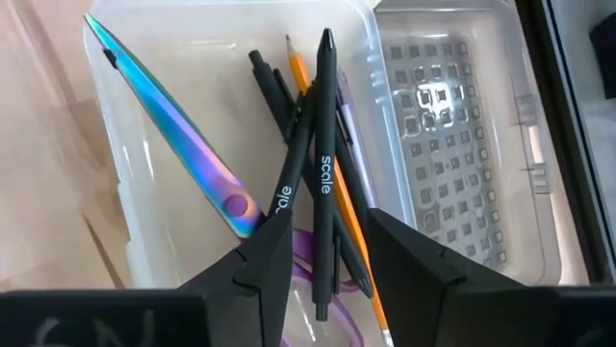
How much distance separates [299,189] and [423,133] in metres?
0.106

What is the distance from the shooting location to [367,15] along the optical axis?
0.163 m

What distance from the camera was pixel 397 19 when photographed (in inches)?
7.96

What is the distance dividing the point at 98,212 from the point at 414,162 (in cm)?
18.8

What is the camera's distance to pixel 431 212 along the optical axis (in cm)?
22.1

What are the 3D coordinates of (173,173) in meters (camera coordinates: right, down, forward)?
(-0.068, 0.000, 0.158)

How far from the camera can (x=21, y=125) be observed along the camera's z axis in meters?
0.136

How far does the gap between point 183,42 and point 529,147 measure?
0.819 feet

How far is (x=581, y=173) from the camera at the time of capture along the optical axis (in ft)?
0.942

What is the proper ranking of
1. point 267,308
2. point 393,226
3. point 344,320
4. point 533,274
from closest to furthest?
1. point 267,308
2. point 393,226
3. point 344,320
4. point 533,274

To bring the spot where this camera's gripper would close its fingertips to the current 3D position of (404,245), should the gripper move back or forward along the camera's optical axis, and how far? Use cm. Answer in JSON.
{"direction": "back", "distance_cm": 3.3}

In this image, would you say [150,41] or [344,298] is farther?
[344,298]

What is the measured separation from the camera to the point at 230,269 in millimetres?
64

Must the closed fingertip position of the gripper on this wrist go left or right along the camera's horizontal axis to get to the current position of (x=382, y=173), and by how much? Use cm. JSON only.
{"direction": "right", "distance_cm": 3.2}

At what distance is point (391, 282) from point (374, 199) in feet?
0.326

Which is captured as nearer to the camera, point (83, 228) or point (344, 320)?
point (83, 228)

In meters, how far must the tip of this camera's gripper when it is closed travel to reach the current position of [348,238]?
0.062

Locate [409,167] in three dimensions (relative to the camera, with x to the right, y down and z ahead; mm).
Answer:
(70, -4, 215)

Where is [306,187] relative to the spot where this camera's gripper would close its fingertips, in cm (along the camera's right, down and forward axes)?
(-1.1, -1.1, 6.0)

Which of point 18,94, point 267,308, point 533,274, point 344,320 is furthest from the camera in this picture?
point 533,274

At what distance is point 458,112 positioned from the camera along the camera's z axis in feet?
0.774

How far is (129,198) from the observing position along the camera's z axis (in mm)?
118

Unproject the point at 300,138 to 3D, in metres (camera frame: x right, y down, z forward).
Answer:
(-0.003, -0.017, 0.156)

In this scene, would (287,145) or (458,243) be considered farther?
(458,243)

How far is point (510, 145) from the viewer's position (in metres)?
0.242

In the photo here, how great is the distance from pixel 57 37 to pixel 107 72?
51 mm
